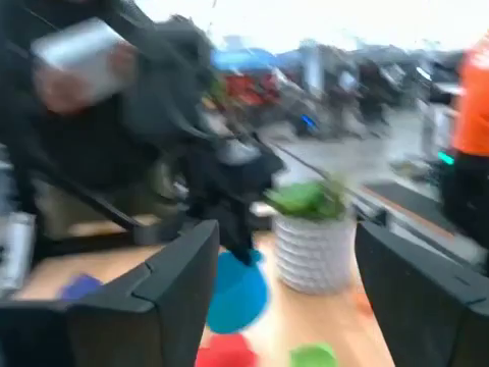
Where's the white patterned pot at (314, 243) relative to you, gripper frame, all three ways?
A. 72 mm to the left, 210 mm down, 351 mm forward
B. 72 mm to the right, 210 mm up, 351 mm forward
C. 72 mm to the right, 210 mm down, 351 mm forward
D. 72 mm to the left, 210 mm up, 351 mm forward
C.
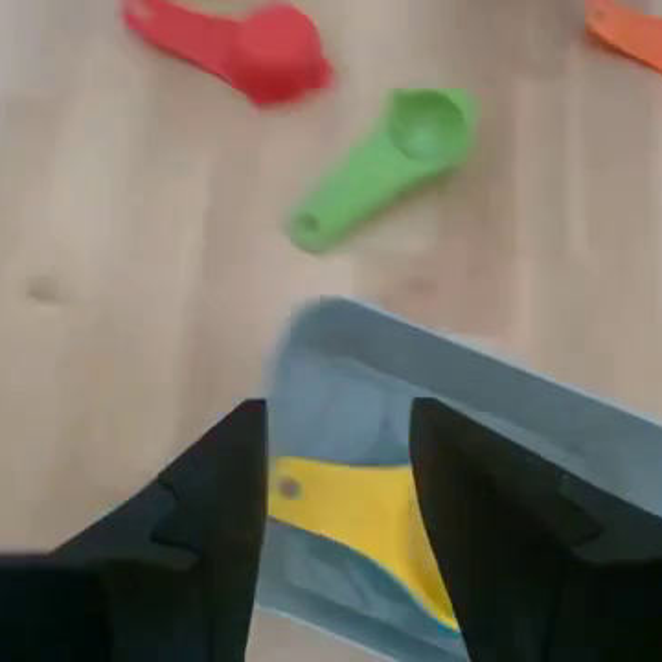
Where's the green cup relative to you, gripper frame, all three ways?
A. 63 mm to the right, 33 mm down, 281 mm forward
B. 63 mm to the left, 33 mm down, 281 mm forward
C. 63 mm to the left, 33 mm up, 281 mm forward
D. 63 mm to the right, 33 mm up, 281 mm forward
D.
